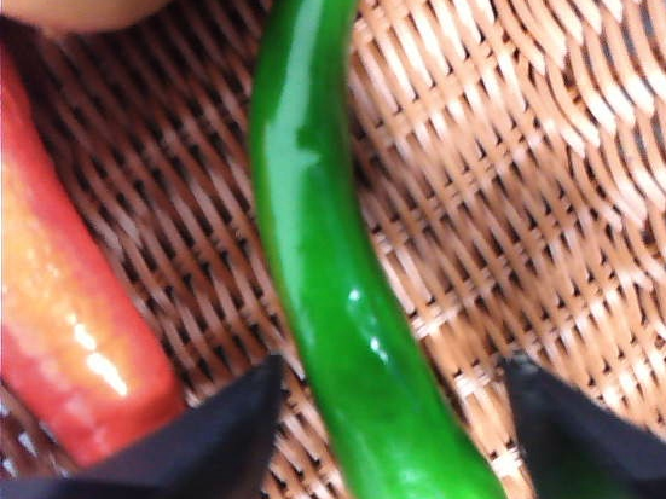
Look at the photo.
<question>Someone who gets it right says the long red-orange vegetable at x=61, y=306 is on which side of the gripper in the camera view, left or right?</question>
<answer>Left.</answer>
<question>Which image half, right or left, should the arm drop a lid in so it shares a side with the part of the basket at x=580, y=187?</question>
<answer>Right.</answer>
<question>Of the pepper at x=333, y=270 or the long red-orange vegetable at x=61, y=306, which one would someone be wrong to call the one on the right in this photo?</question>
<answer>The long red-orange vegetable.</answer>
